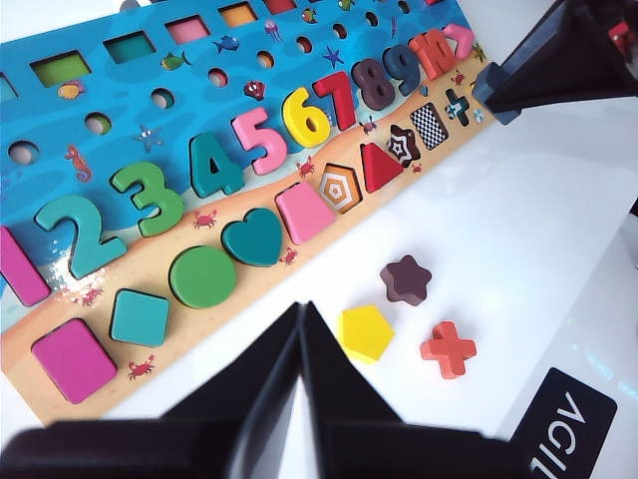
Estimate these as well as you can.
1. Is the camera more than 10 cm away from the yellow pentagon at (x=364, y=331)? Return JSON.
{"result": true}
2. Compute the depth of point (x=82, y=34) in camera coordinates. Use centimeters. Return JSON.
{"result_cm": 23.8}
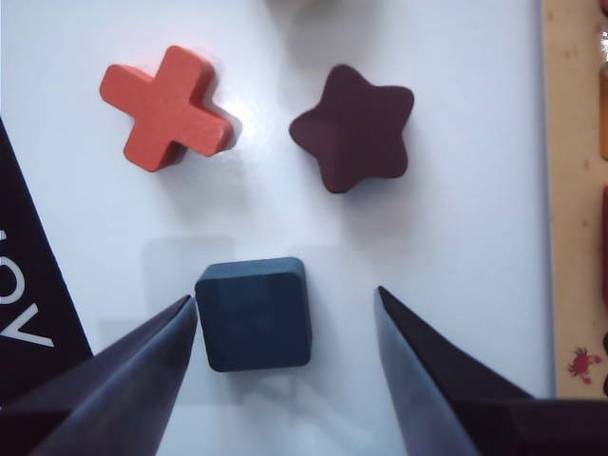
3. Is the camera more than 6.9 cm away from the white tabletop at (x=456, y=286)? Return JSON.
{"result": true}
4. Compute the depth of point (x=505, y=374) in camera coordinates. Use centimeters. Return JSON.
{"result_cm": 15.3}
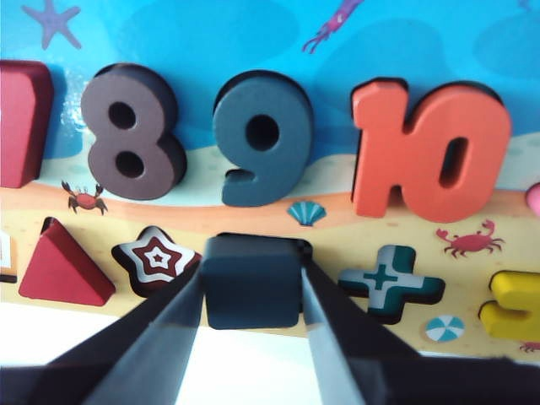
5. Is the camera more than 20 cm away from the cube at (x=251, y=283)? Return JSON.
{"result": false}
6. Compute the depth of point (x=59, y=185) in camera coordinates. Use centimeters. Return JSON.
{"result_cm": 13.7}
